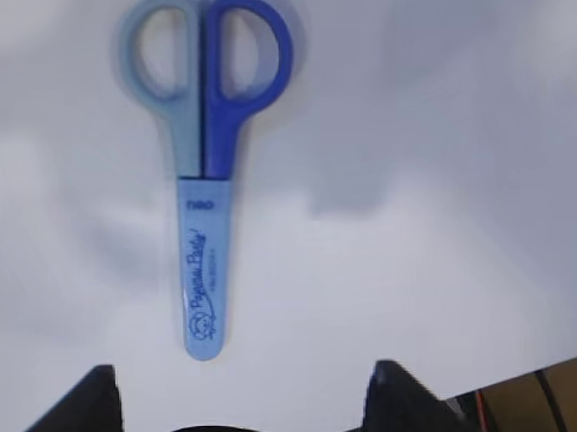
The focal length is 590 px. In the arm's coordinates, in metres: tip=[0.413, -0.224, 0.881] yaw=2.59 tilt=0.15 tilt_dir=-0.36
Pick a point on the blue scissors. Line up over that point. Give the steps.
Blue scissors: pixel (208, 171)
Where the gripper would land: (273, 217)
Offset right in the picture ≈ -0.020 m
Offset up in the picture ≈ 0.018 m
Picture right, in the arm's axes = (cos(yaw), sin(yaw)) = (cos(2.59), sin(2.59)) = (-0.852, 0.524)
Picture up, in the arm's axes = (-sin(yaw), cos(yaw)) = (-0.524, -0.852)
Move = offset right × picture right + offset up × picture up = -0.020 × (-0.852, 0.524) + 0.018 × (-0.524, -0.852) = (0.008, -0.026) m
Goal = tip + move = (0.413, -0.224) + (0.008, -0.026) = (0.421, -0.250) m
Length of the move = √(0.008² + (-0.026)²) = 0.027 m
Lined up before moving (within 0.02 m)? 0.027 ≥ 0.02, so no
